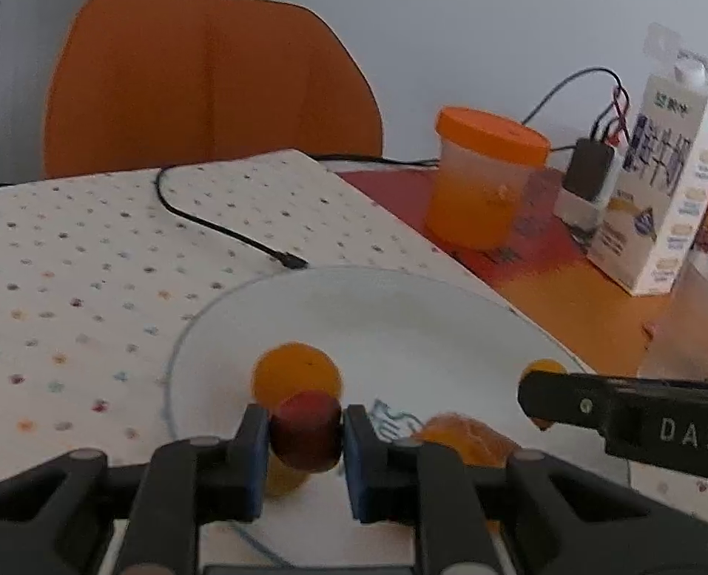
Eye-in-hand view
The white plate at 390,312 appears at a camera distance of 31 centimeters.
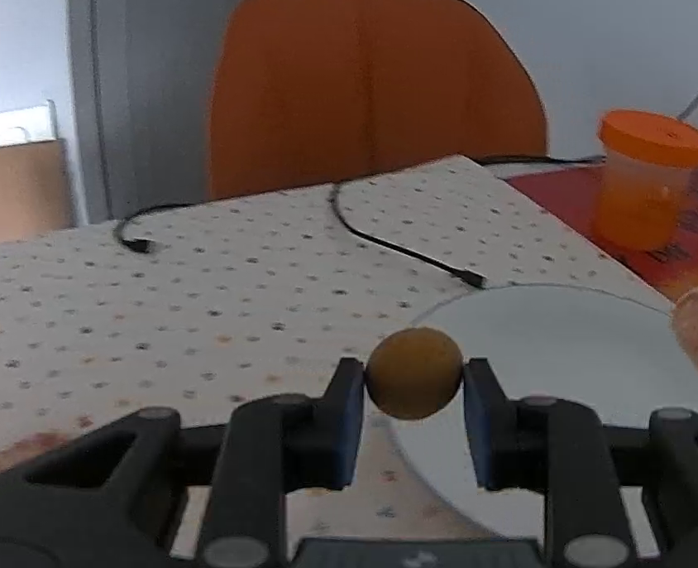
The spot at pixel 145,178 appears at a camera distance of 170 centimeters.
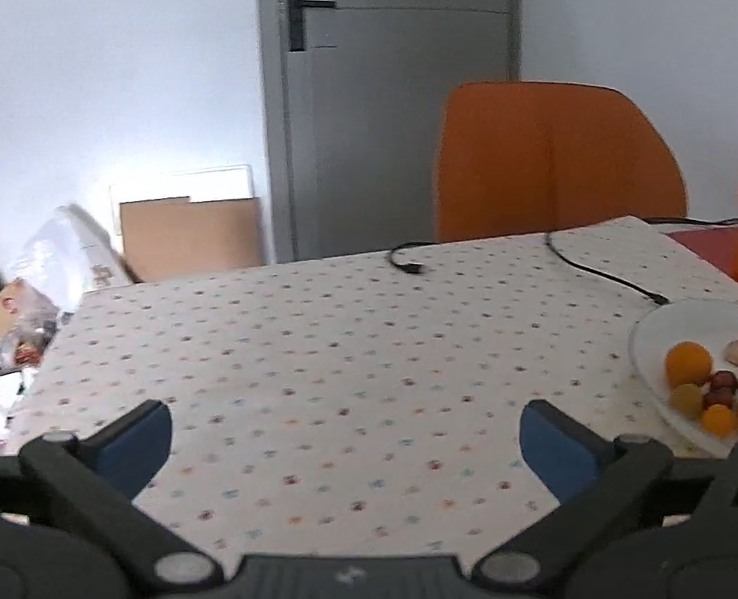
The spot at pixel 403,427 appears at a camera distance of 37 centimeters.
